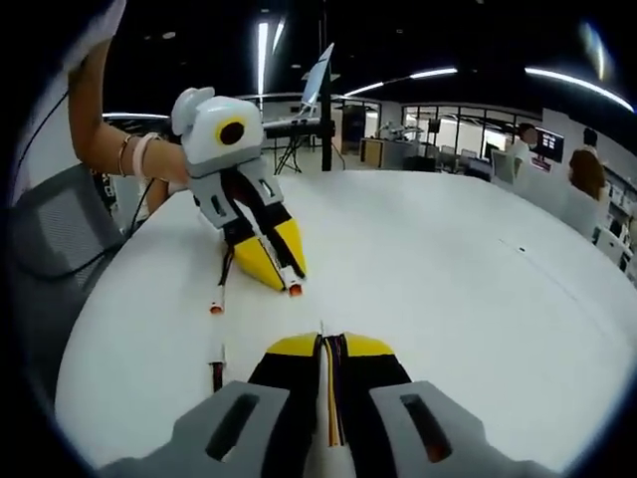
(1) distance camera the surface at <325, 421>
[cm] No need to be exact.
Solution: 8
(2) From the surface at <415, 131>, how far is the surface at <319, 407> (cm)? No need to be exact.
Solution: 614
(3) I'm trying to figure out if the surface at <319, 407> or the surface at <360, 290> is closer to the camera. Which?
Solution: surface at <319, 407>
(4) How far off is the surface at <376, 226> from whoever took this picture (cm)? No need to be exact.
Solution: 27
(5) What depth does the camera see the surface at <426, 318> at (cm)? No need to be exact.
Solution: 14
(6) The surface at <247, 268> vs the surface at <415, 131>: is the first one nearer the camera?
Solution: yes
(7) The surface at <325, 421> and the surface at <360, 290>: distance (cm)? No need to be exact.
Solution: 11
